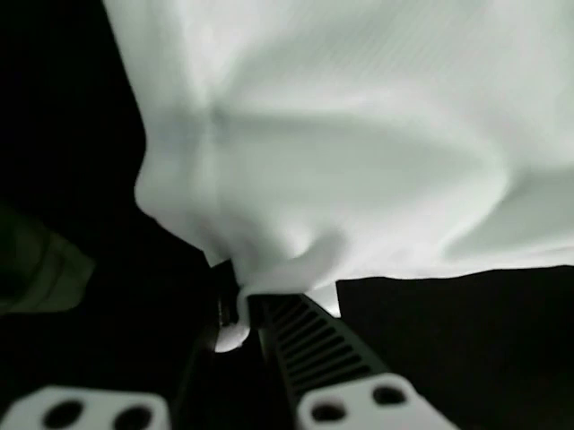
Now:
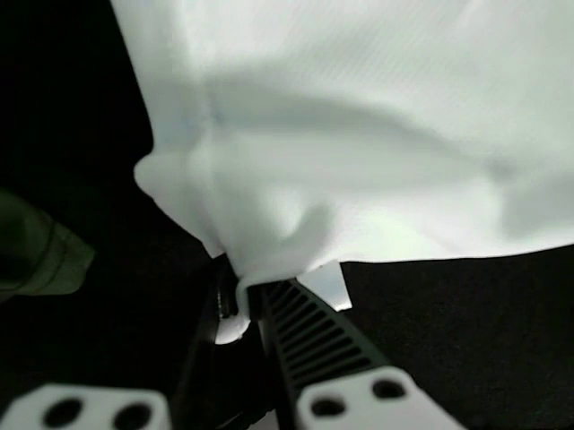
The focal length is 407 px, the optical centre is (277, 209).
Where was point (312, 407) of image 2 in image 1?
[313, 412]
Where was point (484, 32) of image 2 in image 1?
out of view
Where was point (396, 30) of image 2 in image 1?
out of view
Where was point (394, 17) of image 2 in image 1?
out of view
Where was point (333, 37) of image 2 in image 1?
out of view
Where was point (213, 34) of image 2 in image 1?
out of view
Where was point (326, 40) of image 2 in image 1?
out of view
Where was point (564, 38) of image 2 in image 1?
out of view
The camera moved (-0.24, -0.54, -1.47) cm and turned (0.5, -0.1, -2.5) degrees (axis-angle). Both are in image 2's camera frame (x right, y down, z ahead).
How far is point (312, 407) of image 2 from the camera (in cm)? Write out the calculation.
Same point in image 1: (313, 412)
Lens distortion: small
With the camera's turn undone = (313, 412) rotated by (-0.5, 0.1, 2.5) degrees = (305, 418)
Shift in y = 418 - 407 = 11 px
Pixels from centre = 418 - 209 = 209 px
Depth = (focal length * move down - pixels from centre * move ahead) / shift = (407 * (-0.54) - 209 * (-1.47)) / 11 = (-219.78 - (-307.23)) / 11 = 87.45 / 11 = 8.0 cm
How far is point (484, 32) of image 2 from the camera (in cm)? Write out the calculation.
Same point in image 1: out of view, so can't triangulate
Depth ~ 13.9 cm
